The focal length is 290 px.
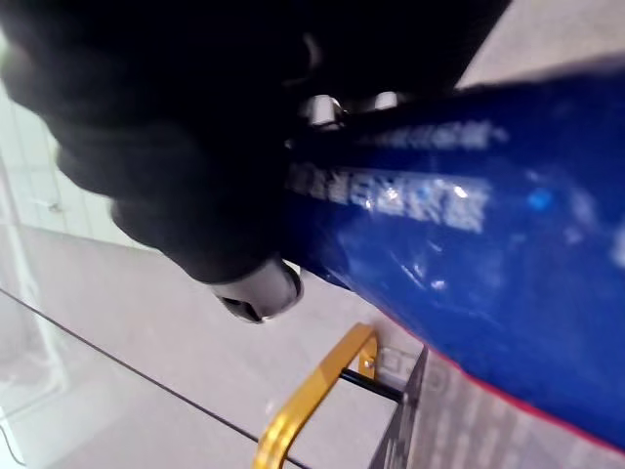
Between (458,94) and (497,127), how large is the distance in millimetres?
13

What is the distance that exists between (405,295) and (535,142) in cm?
3.4

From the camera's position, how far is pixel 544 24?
0.411 feet

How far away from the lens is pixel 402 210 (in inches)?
2.26

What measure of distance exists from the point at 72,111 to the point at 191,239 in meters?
0.028

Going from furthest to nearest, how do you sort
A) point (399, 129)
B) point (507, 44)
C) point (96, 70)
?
point (507, 44)
point (399, 129)
point (96, 70)

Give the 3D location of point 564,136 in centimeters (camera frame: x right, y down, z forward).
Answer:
(3.7, -1.5, 4.1)

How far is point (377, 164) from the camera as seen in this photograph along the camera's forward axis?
0.061 meters

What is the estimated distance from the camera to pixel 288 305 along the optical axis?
3.33 inches

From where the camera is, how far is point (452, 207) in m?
0.051

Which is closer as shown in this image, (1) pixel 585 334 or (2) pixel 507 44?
(1) pixel 585 334

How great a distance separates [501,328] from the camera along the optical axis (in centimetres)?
4.8

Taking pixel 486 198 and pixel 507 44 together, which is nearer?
pixel 486 198

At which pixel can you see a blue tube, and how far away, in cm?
(468, 265), 5.0 cm

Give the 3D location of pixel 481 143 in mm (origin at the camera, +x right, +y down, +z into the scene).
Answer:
(29, -17, 49)

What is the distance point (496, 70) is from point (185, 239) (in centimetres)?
16.0

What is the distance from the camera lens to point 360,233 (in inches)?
2.55

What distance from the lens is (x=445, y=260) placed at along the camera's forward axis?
2.06 inches
